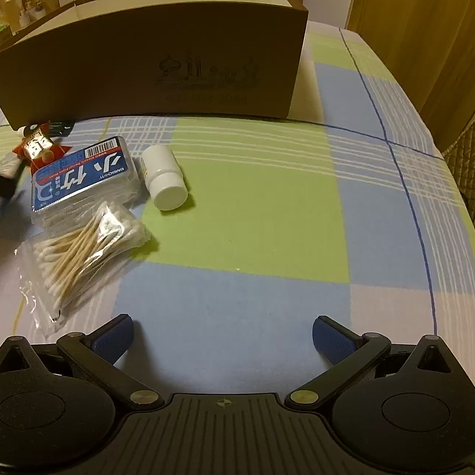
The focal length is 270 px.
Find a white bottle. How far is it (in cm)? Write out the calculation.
Pixel: (162, 174)
Opposite edges: (145, 183), (181, 171)
Size in the image = √((181 - 145)² + (183 - 171)²) = 38 px
Real size ≈ 2.6 cm
Distance = focal length × real size / size in the image = 270 × 2.6 / 38 = 18.5 cm
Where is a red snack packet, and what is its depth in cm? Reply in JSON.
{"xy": [36, 149], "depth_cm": 19.8}
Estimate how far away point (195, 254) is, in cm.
17.7
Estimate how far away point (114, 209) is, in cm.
16.5
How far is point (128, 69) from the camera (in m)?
0.196
